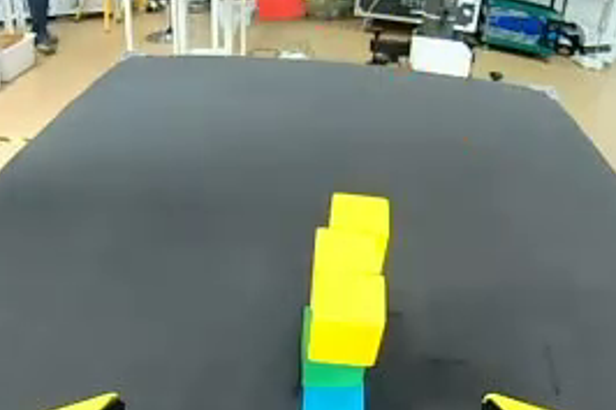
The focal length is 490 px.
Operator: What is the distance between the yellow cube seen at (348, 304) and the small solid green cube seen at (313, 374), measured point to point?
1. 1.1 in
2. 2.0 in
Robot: 2
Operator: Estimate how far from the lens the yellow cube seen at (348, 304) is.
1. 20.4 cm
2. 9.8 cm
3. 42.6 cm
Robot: 1
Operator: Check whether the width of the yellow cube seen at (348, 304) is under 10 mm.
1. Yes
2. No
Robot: 2
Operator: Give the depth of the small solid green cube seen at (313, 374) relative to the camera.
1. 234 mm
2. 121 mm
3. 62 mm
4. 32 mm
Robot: 1
